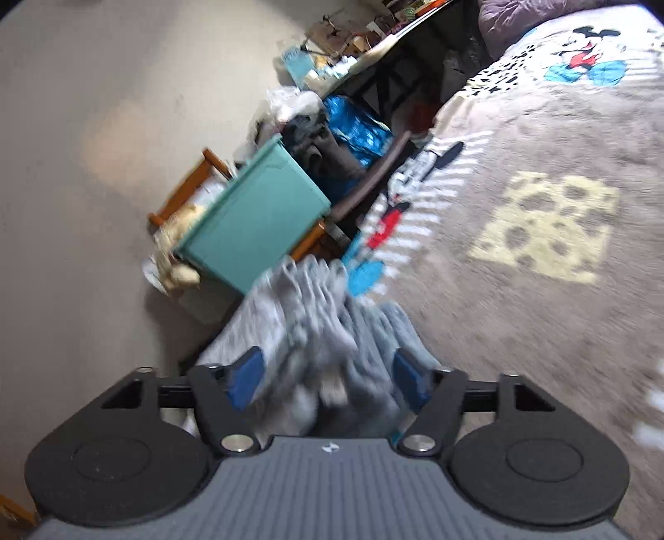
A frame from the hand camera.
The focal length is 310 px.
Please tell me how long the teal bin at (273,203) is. 431mm
